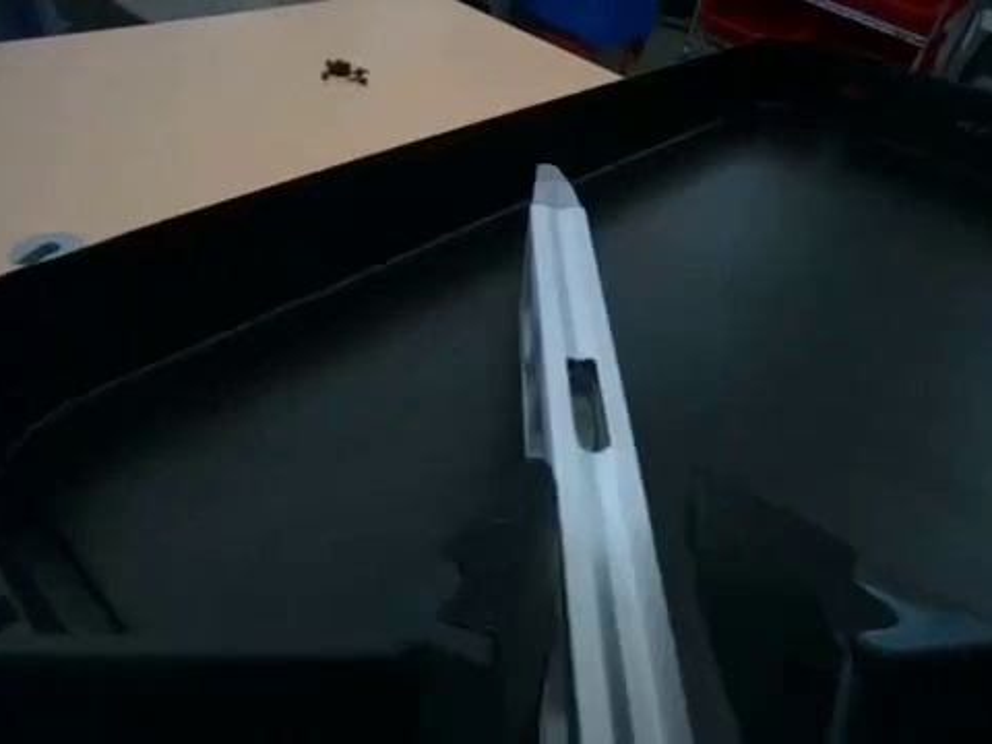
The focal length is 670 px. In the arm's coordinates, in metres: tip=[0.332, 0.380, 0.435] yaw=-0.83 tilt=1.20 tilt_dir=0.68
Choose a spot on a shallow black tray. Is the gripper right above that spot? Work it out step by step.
Shallow black tray: pixel (966, 311)
Where the gripper would land: (618, 494)
Offset right in the image ≈ 0.142 m
Offset up in the image ≈ 0.124 m
Image right, in the arm's axes = (cos(yaw), sin(yaw)) = (cos(-0.83), sin(-0.83)) = (0.675, -0.738)
Image up, in the arm's axes = (-sin(yaw), cos(yaw)) = (0.738, 0.675)
Move = offset right × image right + offset up × image up = 0.142 × (0.675, -0.738) + 0.124 × (0.738, 0.675) = (0.187, -0.021) m
Goal = tip + move = (0.332, 0.380) + (0.187, -0.021) = (0.519, 0.359) m
Distance to move = √(0.187² + (-0.021)²) = 0.188 m
Lined up (within 0.02 m)? 0.188 ≥ 0.02, so no
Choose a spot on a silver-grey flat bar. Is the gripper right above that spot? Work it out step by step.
Silver-grey flat bar: pixel (569, 393)
Where the gripper would land: (618, 494)
Offset right in the image ≈ -0.008 m
Offset up in the image ≈ 0.018 m
Image right, in the arm's axes = (cos(yaw), sin(yaw)) = (cos(-0.83), sin(-0.83)) = (0.675, -0.738)
Image up, in the arm's axes = (-sin(yaw), cos(yaw)) = (0.738, 0.675)
Move = offset right × image right + offset up × image up = -0.008 × (0.675, -0.738) + 0.018 × (0.738, 0.675) = (0.008, 0.018) m
Goal = tip + move = (0.332, 0.380) + (0.008, 0.018) = (0.340, 0.398) m
Distance to move = √(0.008² + 0.018²) = 0.01970 m
Lined up (within 0.02 m)? 0.01970 < 0.02, so yes
